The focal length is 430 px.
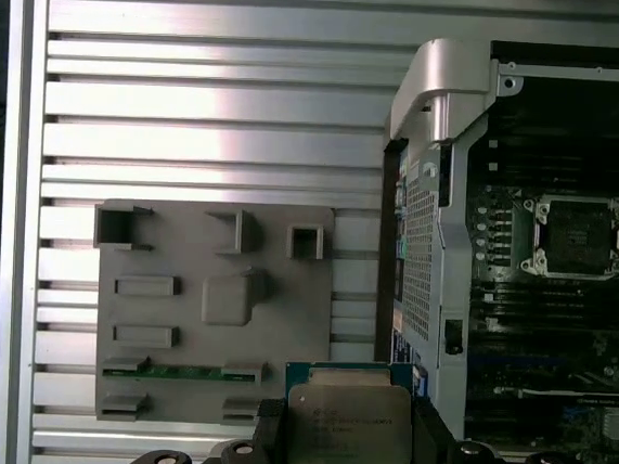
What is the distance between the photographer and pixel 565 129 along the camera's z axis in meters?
0.369

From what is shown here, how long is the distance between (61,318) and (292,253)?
0.238 metres

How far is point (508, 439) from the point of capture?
376 millimetres

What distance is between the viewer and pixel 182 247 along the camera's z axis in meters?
0.406

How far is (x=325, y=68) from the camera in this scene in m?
0.417

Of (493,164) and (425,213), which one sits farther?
(493,164)

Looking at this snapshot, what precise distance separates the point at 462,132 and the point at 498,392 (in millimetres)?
204

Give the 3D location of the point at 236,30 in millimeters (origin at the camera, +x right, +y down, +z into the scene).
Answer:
(-70, -193, 421)

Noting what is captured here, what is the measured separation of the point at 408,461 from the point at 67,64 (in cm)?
45.6

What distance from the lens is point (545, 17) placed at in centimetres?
41.4

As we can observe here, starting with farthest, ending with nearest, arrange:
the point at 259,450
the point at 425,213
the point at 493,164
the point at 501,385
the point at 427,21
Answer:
1. the point at 427,21
2. the point at 493,164
3. the point at 501,385
4. the point at 425,213
5. the point at 259,450

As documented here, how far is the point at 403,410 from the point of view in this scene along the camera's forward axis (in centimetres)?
14.5

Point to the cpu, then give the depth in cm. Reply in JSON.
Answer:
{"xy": [348, 438], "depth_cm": 14.4}

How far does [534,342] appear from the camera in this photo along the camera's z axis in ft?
1.247

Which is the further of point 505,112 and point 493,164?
point 493,164

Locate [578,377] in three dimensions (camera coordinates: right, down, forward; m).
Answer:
(0.217, 0.118, 0.334)

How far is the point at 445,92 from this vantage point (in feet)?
0.799

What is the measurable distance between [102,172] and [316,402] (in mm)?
358
